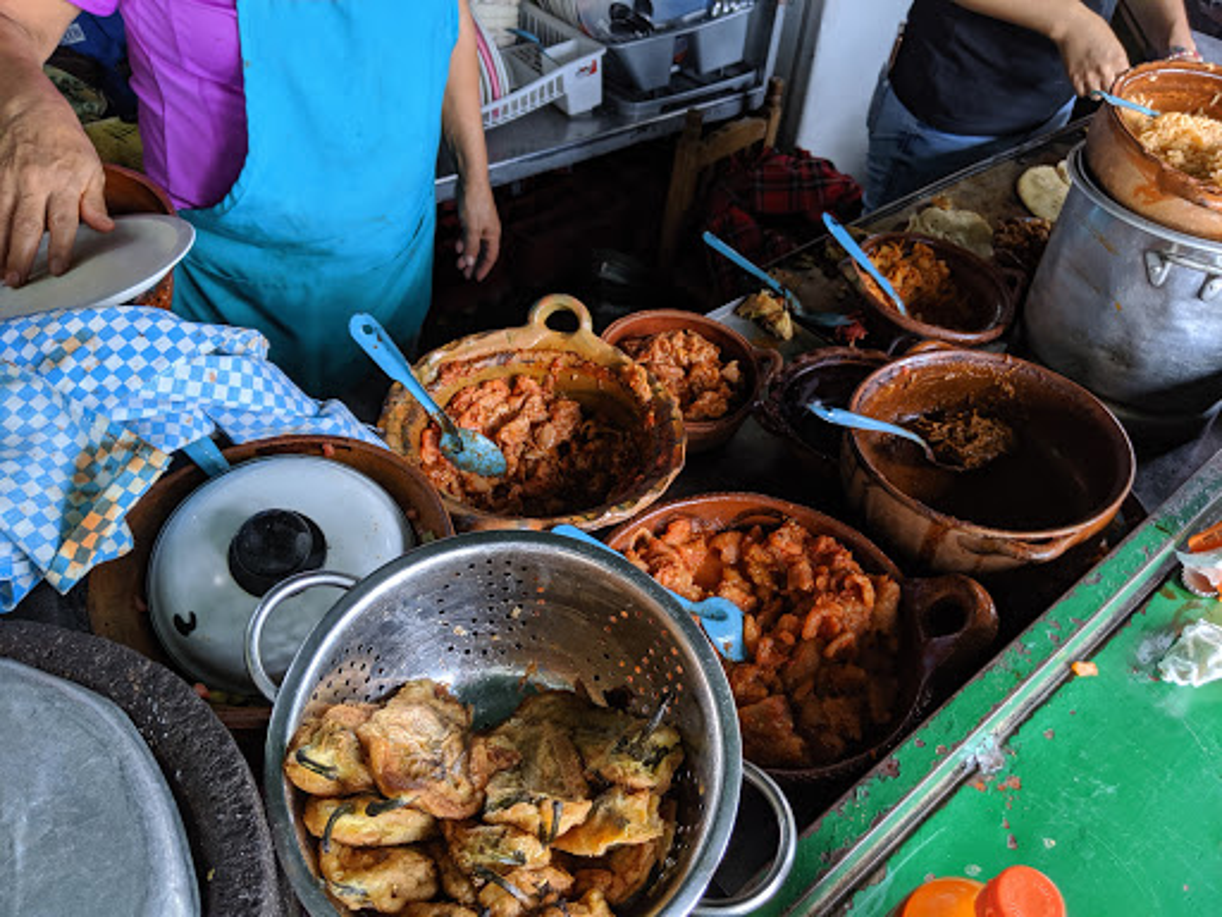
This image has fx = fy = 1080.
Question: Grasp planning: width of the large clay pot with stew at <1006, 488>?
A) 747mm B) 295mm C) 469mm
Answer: B

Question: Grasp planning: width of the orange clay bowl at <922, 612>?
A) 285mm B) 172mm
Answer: A

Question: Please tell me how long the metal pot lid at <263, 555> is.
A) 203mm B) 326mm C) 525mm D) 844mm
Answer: A

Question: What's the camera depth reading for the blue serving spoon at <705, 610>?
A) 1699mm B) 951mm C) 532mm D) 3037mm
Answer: B

